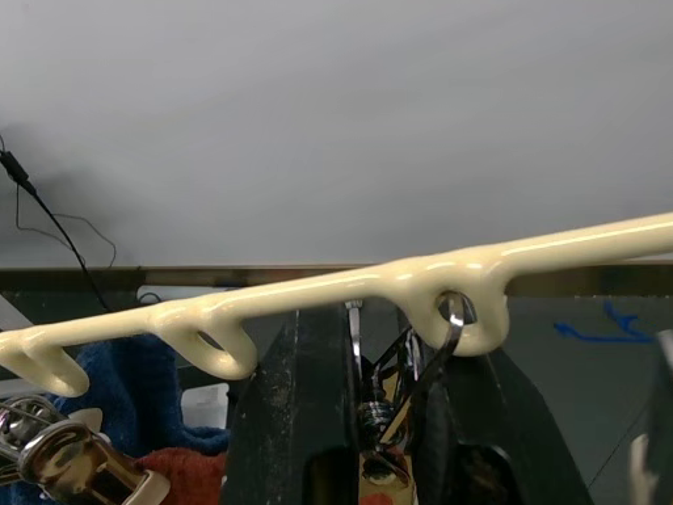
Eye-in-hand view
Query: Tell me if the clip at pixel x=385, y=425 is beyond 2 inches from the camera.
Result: Yes.
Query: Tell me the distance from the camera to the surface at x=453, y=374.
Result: Measured from the camera, the surface at x=453, y=374 is 2.8 inches away.
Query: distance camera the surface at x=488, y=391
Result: From where the picture was taken, the surface at x=488, y=391 is about 2.7 inches away.
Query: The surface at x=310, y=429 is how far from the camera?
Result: By my estimate, the surface at x=310, y=429 is 2.5 inches from the camera.
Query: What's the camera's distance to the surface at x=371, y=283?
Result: The surface at x=371, y=283 lies at roughly 2.8 inches from the camera.
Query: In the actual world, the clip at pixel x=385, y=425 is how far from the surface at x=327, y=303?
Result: The Euclidean distance from the clip at pixel x=385, y=425 to the surface at x=327, y=303 measures 0.8 inches.
